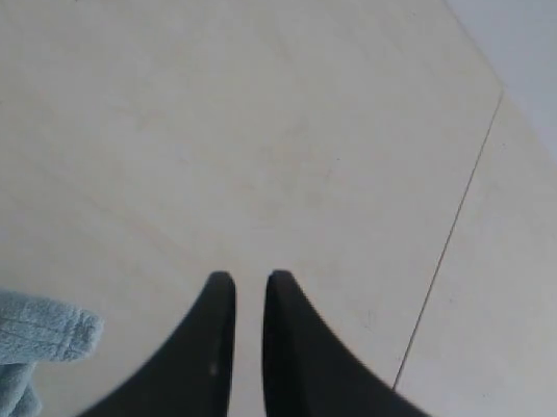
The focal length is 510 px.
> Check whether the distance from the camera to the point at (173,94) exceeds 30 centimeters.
yes
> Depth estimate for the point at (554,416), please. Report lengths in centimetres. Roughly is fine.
71 centimeters
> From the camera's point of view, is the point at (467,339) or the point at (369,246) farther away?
the point at (467,339)
